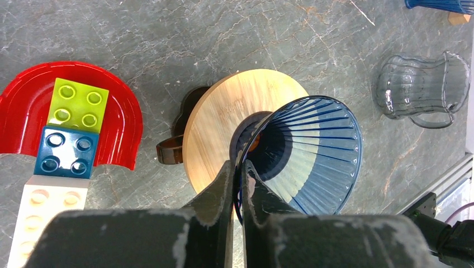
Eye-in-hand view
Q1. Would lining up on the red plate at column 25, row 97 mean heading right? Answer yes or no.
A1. No

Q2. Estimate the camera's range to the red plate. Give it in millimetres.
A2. 170mm or so.

